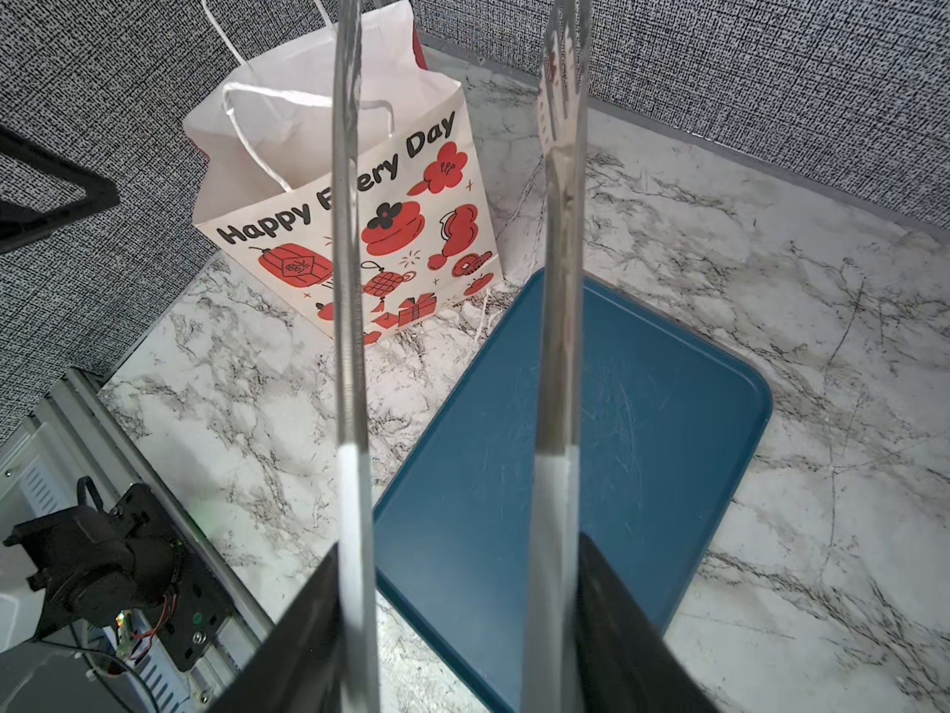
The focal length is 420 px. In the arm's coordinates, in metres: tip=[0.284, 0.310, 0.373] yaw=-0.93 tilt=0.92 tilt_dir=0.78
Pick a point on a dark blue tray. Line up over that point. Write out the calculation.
Dark blue tray: at (622, 428)
Going straight down, the gripper lands at: (523, 548)
Gap right in the picture: about 0.106 m
Gap up in the picture: about 0.104 m
Picture right, in the arm's axes = (cos(yaw), sin(yaw)) = (cos(-0.93), sin(-0.93)) = (0.598, -0.802)
Picture up, in the arm's axes = (-sin(yaw), cos(yaw)) = (0.802, 0.598)
Move = gap right * picture right + gap up * picture up = 0.106 * (0.598, -0.802) + 0.104 * (0.802, 0.598) = (0.147, -0.023) m
Target = tip + move = (0.284, 0.310) + (0.147, -0.023) = (0.431, 0.287) m
Distance to move = sqrt(0.147^2 + (-0.023)^2) = 0.149 m
Lined up to begin with (within 0.02 m)? 0.149 >= 0.02, so no
